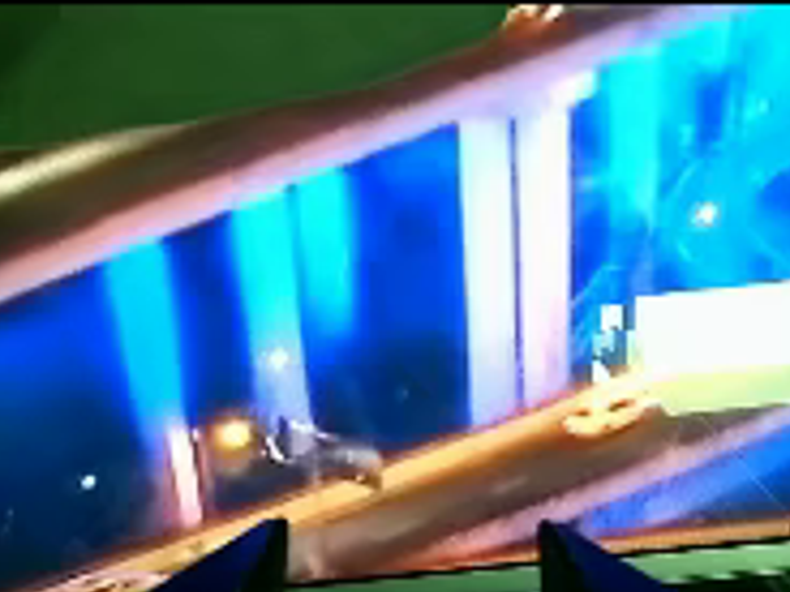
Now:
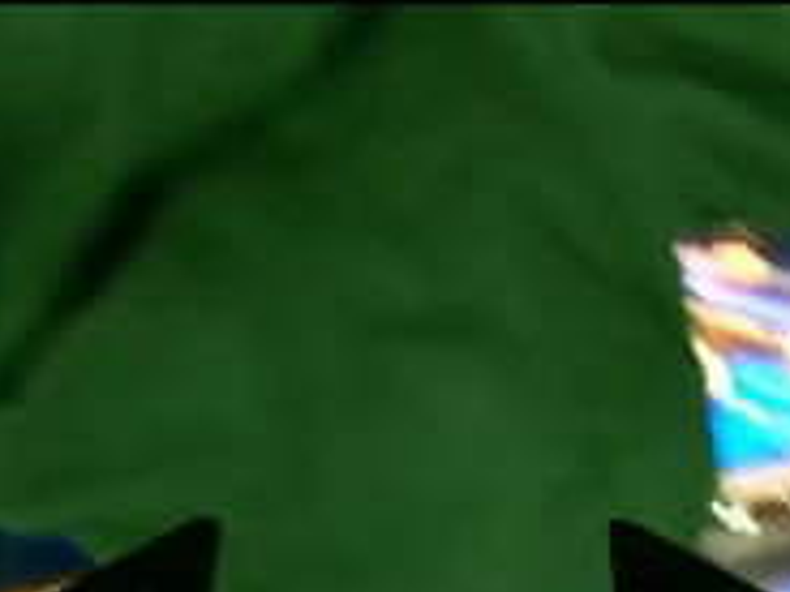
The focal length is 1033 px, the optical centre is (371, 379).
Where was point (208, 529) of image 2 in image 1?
on the gripper
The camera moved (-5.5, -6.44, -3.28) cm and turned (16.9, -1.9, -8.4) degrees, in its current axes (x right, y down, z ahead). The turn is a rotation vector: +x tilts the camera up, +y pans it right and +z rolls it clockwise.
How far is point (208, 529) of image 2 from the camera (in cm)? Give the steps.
Same point in image 1: it moves with the camera, so can't triangulate
Estimated depth ≈ 16.0 cm
